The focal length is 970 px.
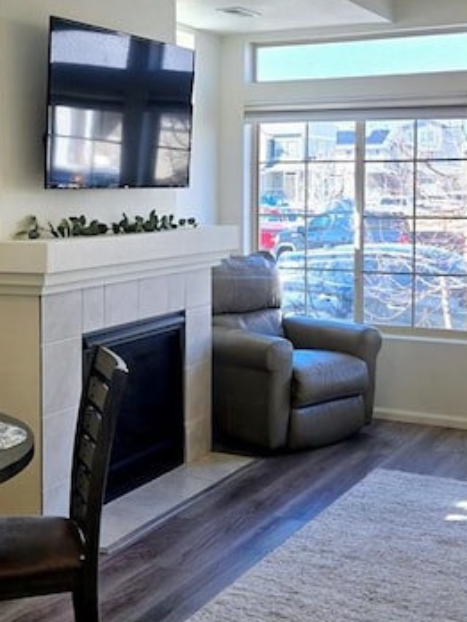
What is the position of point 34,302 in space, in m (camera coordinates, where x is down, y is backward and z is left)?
(-0.04, -4.00, 0.83)

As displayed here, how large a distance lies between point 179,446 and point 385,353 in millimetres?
1801

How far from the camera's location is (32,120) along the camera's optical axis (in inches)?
168

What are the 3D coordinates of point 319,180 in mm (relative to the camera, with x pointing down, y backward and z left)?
(-898, -6655, -589)

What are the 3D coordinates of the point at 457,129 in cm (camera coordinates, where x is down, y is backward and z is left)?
(-116, -620, -142)

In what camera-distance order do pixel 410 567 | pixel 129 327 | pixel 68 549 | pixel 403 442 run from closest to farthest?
pixel 68 549 < pixel 410 567 < pixel 129 327 < pixel 403 442

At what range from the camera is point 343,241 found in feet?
21.7

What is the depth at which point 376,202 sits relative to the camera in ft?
21.3

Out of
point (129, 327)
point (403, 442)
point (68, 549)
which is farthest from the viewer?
point (403, 442)

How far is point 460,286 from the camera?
20.6ft

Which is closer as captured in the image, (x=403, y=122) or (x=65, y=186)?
(x=65, y=186)

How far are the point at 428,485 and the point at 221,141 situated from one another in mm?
2998

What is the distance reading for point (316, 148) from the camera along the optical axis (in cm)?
664

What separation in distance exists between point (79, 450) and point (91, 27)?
2.33 metres

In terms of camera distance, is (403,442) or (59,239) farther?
(403,442)

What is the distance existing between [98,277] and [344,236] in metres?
2.63

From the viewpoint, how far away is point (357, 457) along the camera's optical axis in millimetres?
5523

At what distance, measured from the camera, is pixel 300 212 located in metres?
6.75

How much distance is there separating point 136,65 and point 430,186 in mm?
2349

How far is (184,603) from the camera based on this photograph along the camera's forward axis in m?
3.56

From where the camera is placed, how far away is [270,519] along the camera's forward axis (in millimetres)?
4469

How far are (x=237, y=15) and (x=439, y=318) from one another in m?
2.31

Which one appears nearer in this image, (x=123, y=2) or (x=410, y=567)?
(x=410, y=567)
